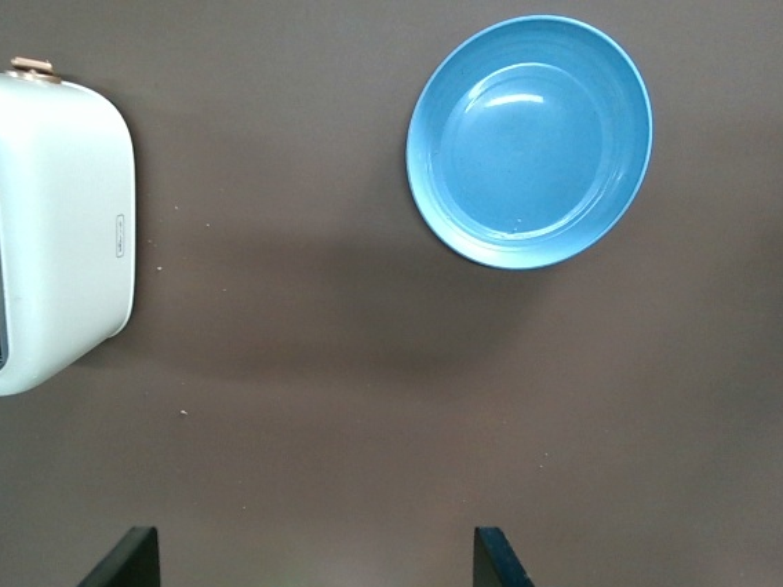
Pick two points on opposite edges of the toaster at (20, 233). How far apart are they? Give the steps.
Real size: about 25.9 cm
Edges: (20, 58), (20, 392)
Size in the image = 392 - 58 = 334 px
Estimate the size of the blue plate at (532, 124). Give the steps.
Real size: about 19.7 cm
Edges: (446, 59), (613, 225)
Size in the image = sqrt((613 - 446)^2 + (225 - 59)^2) = 235 px
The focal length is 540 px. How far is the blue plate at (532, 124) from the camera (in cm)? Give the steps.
Distance = focal length * real size / size in the image = 540 * 19.7 / 235 = 45.3 cm
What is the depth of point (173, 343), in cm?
54.7
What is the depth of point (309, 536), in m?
0.628
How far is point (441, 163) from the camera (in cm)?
46.2
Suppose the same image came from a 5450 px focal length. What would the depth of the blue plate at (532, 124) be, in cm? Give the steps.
Distance = focal length * real size / size in the image = 5450 * 19.7 / 235 = 456.9 cm
